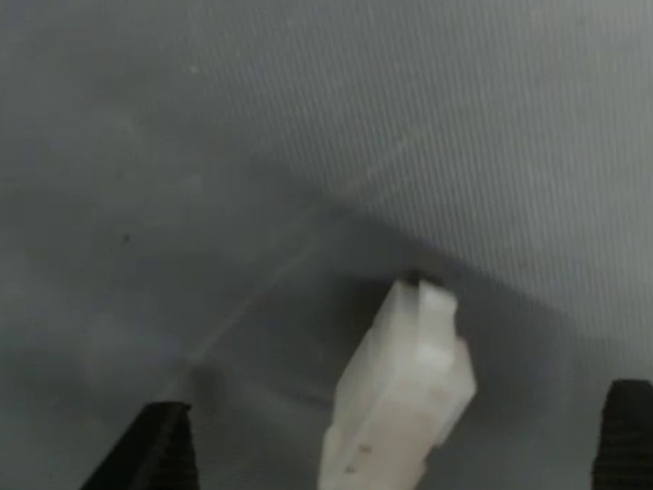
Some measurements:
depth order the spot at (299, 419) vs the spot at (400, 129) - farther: The spot at (299, 419)
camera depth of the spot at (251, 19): 11.7 centimeters
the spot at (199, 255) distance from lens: 13.3 centimeters
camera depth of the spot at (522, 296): 13.2 centimeters
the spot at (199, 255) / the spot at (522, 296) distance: 5.2 centimeters
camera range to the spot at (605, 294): 13.1 centimeters
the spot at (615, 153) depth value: 12.2 centimeters
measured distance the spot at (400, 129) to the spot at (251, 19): 2.6 centimeters
